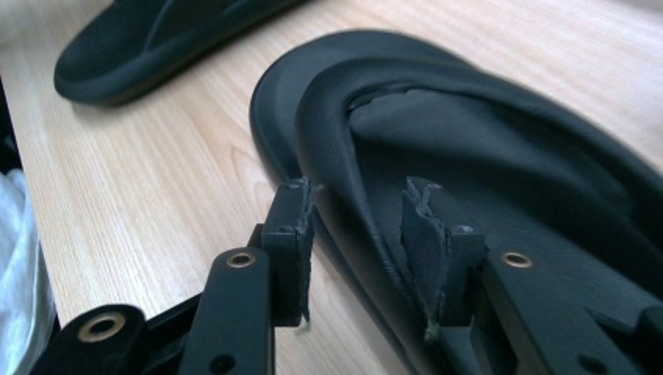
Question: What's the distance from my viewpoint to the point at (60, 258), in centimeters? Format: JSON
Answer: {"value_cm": 19.7}

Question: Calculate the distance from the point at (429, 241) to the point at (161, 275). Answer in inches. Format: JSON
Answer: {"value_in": 5.9}

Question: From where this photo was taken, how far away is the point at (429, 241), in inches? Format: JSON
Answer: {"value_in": 3.2}

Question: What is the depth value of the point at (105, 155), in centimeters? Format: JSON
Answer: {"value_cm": 22.6}

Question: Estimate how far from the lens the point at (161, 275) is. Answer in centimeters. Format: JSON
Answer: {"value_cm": 17.6}

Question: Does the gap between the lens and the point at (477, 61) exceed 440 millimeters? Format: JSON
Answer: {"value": false}

